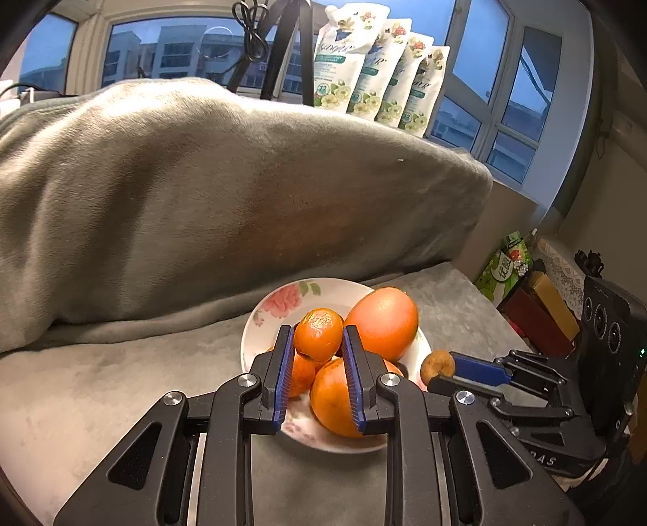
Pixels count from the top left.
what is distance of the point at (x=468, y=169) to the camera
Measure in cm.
approx. 29.3 cm
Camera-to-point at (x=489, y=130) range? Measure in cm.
approx. 133.0 cm
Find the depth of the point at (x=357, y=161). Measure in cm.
approx. 20.1 cm
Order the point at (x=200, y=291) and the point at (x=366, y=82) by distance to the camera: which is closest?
the point at (x=200, y=291)
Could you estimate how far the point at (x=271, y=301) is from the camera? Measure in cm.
approx. 22.9 cm
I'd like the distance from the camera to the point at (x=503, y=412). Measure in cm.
approx. 9.2 cm
